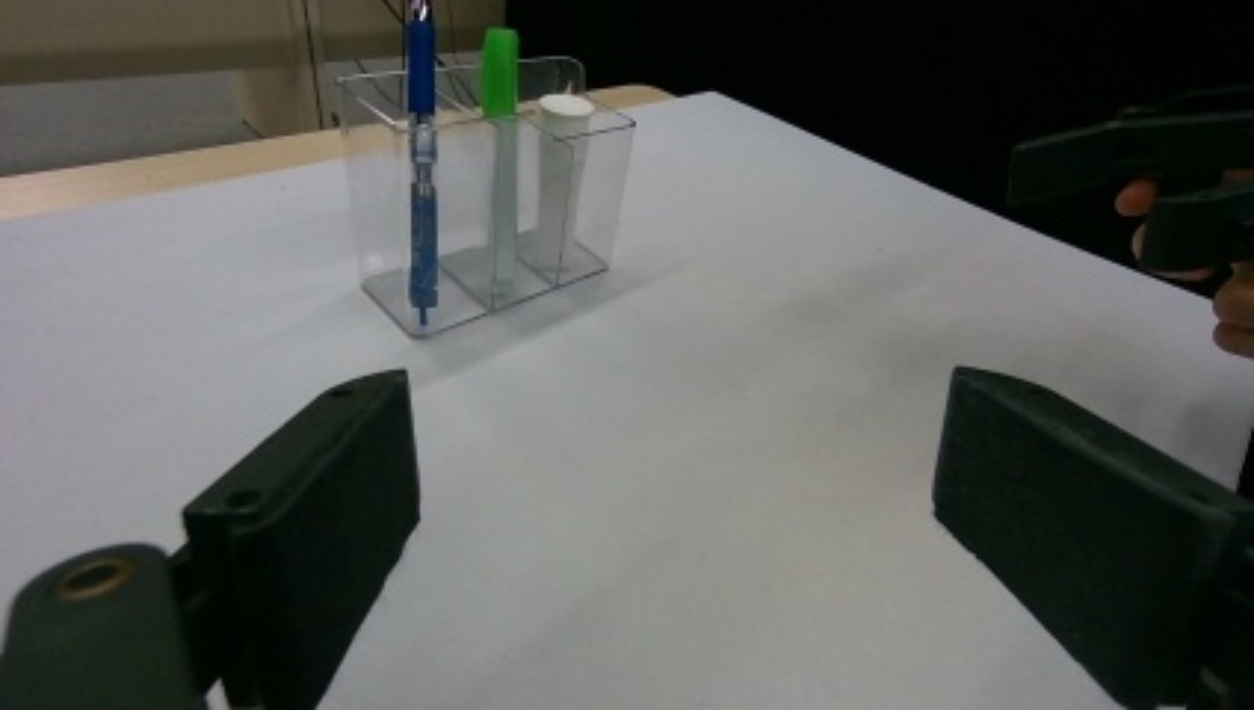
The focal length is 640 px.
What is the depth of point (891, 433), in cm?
30.1
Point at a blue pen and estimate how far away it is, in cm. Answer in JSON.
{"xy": [424, 258], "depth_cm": 27.7}
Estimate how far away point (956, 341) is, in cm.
37.3
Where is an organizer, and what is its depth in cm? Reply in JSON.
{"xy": [510, 261], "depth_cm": 31.1}
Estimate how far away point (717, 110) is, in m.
0.64
